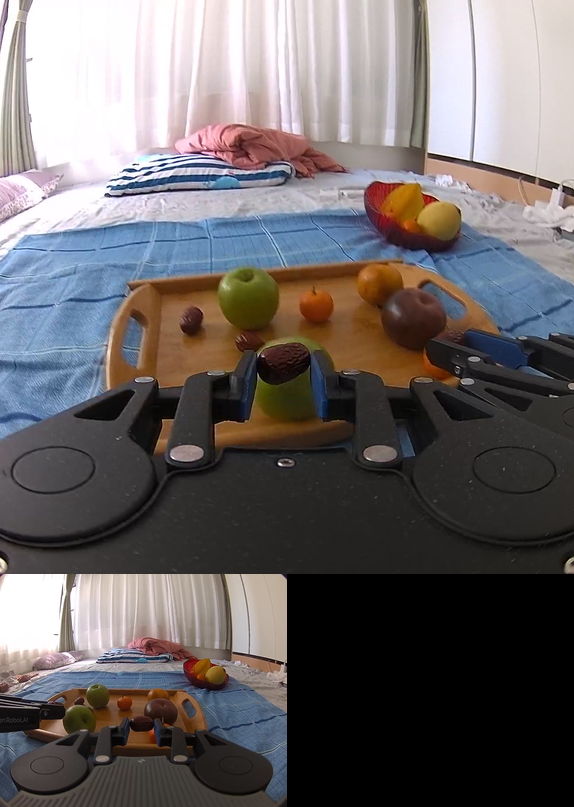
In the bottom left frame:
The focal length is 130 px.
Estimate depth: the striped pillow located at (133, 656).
118.7 centimeters.
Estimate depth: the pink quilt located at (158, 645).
118.6 centimeters.
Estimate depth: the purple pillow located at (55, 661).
119.3 centimeters.
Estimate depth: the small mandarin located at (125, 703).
31.3 centimeters.
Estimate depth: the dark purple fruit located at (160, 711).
23.7 centimeters.
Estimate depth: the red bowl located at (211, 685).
46.9 centimeters.
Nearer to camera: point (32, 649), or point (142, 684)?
Point (142, 684).
